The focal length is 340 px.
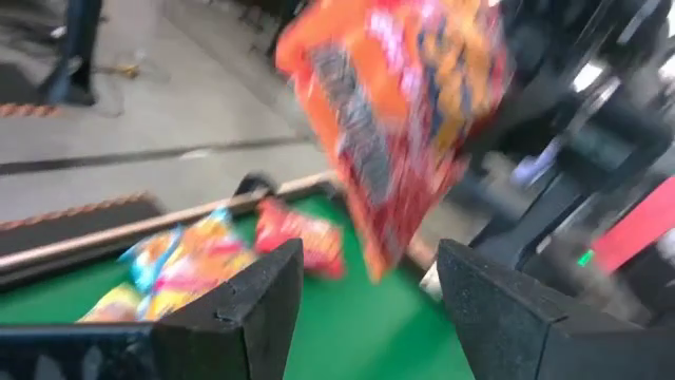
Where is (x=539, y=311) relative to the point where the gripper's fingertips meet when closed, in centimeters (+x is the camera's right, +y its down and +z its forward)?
(2.6, 0.2, -4.8)

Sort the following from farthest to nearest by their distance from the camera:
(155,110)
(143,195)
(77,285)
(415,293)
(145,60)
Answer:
(145,60) → (155,110) → (143,195) → (415,293) → (77,285)

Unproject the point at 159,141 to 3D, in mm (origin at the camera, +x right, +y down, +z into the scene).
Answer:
(-1086, -308, 2043)

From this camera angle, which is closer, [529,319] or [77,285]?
[529,319]

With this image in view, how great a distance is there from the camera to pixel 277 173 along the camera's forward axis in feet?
8.045

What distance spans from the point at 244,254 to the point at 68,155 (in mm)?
1645

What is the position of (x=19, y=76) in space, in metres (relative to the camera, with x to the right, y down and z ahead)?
(-1.730, -0.629, 1.826)

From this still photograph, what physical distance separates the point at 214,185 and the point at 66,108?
0.884m

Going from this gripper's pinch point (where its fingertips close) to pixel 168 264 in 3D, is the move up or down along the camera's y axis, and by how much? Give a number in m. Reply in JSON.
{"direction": "down", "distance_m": 0.052}

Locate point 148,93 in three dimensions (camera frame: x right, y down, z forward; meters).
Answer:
(-1.355, -0.703, 2.390)

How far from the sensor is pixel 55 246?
0.351m

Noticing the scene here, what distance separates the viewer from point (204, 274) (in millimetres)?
346

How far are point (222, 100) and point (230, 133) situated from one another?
0.538 m

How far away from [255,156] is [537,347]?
8.268 ft

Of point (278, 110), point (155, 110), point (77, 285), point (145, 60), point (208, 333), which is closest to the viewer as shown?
point (208, 333)

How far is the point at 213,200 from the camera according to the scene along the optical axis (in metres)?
1.877

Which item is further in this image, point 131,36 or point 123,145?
point 131,36

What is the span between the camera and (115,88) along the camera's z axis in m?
2.240

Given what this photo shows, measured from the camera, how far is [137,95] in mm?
2313

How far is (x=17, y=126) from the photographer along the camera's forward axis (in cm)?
158.2

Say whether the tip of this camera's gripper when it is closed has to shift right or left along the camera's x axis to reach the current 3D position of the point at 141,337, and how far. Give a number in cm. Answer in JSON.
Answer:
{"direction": "left", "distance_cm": 3.1}

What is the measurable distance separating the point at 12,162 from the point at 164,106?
1.084m

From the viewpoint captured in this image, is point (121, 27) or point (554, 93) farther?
point (121, 27)

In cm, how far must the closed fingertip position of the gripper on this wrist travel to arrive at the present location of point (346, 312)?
42.9

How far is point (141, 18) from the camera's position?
3.413m

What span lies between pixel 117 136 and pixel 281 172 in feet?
3.349

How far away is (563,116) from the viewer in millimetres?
215
